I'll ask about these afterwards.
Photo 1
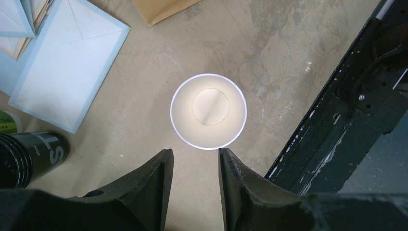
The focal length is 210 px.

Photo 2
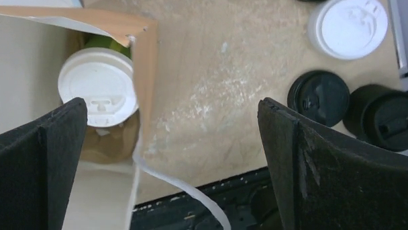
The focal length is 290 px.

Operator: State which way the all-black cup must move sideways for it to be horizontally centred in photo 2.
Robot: left
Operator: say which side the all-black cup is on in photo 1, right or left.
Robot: left
